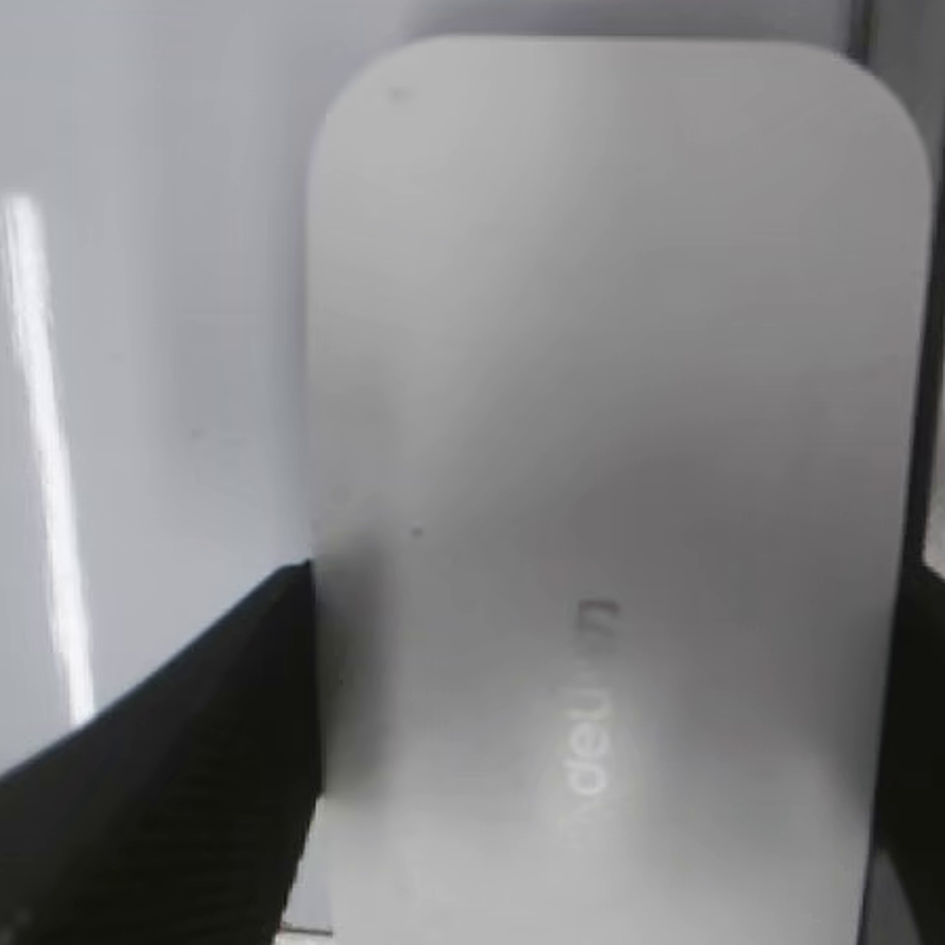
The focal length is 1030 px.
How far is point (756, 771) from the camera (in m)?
0.107
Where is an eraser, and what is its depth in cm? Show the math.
Location: (607, 262)
Endpoints: (316, 495), (903, 495)
Span in the image = 903 - 316 = 587 px
Real span ~ 5.9 cm
Depth = focal length * real span / span in the image = 1030 * 5.9 / 587 = 10.4 cm
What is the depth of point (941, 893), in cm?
9.7
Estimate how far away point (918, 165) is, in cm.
9.8
